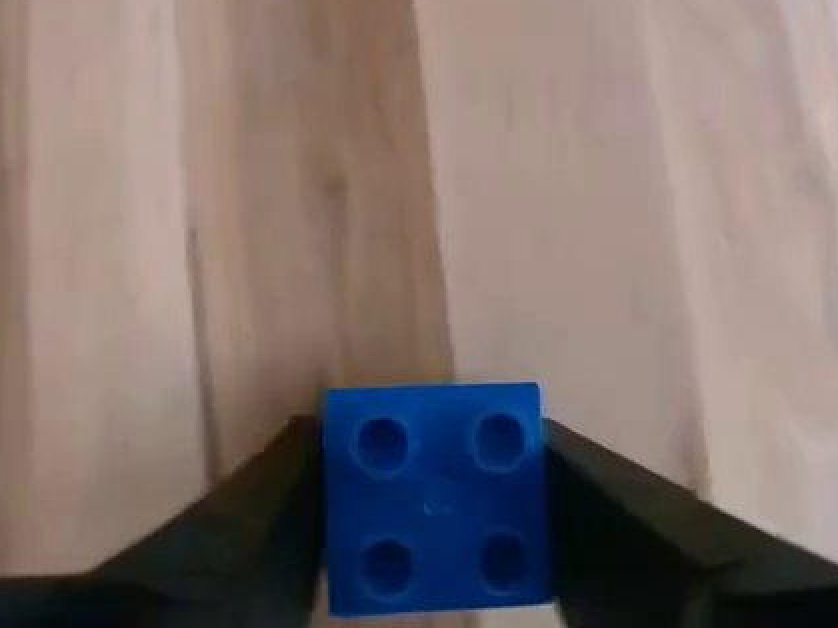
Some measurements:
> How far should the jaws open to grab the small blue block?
3 centimeters
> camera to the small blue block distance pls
9 centimeters
